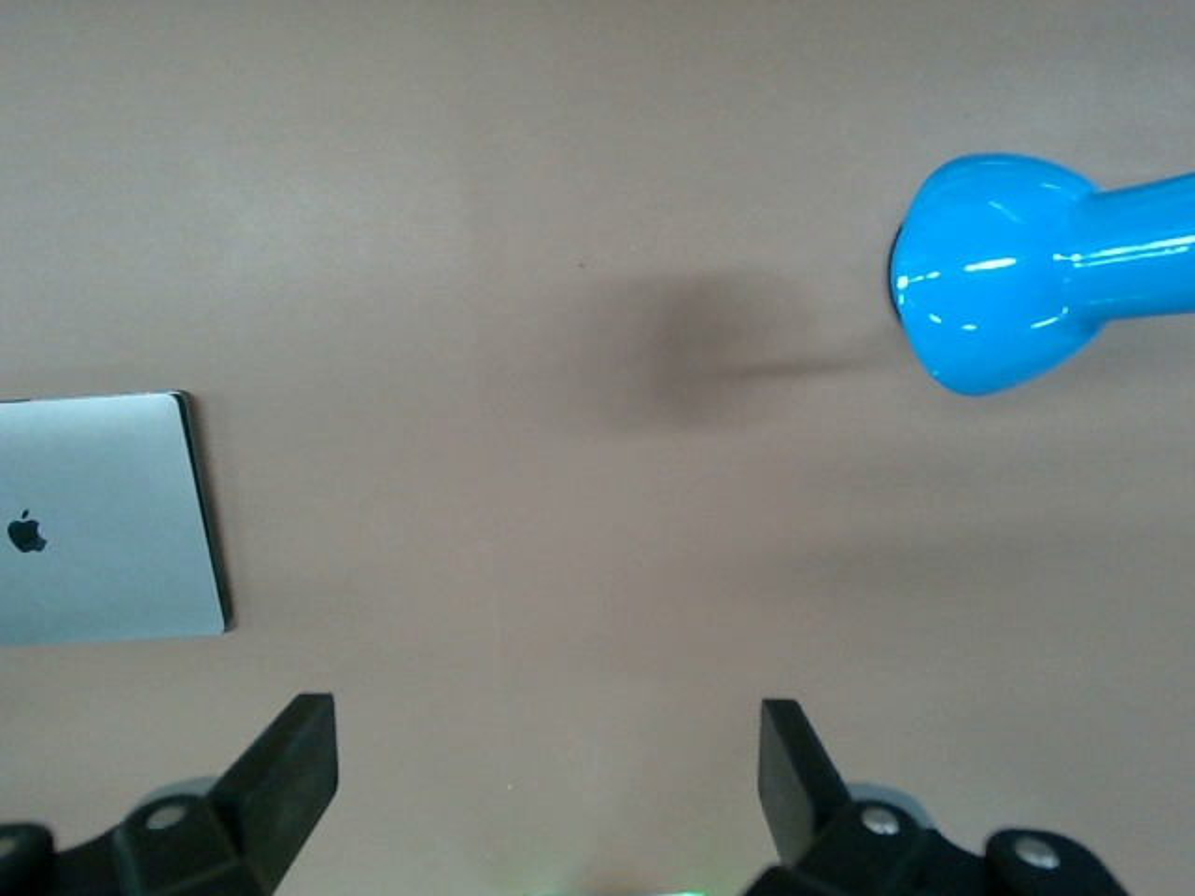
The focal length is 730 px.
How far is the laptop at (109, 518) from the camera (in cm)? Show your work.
Actual size ≈ 21.2 cm
Edge pixels: (104, 397), (115, 639)
Apparent size = √((115 − 104)² + (639 − 397)²) = 242 px
Depth = focal length × actual size / apparent size = 730 × 21.2 / 242 = 64.0 cm
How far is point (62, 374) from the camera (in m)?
0.587
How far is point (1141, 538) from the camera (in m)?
0.610
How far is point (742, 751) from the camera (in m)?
0.651
